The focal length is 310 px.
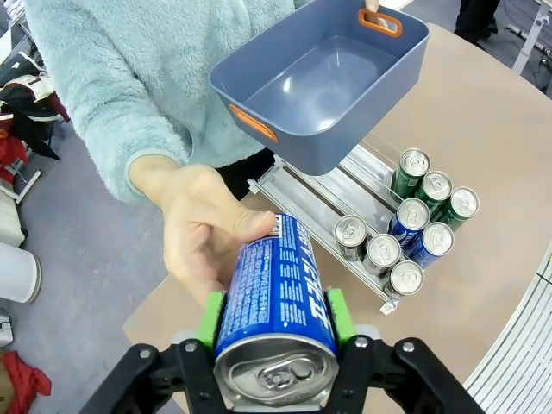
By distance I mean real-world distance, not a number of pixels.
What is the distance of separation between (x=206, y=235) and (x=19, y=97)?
2285mm

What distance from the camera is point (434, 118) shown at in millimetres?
634

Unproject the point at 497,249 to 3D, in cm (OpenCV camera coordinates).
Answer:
(44.8, 8.2, 51.5)

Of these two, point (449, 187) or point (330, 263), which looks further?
point (330, 263)

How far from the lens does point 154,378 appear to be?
0.089m

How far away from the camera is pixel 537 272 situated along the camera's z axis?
58.3cm

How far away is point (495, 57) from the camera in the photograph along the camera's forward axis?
1659 mm

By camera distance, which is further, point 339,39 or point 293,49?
point 339,39

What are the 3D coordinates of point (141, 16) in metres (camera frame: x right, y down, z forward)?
(-0.190, -0.272, 0.350)

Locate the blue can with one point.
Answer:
(276,294)

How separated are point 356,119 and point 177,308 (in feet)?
1.672

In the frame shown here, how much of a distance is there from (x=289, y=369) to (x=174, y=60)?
1.481 feet

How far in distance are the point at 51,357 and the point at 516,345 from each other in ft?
7.920

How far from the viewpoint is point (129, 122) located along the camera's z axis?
12.78 inches

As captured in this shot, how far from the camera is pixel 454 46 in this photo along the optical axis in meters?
0.700

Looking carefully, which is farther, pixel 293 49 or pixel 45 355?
pixel 45 355

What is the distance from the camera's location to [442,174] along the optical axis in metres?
0.450

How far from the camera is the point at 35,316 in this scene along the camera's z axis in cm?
164.3
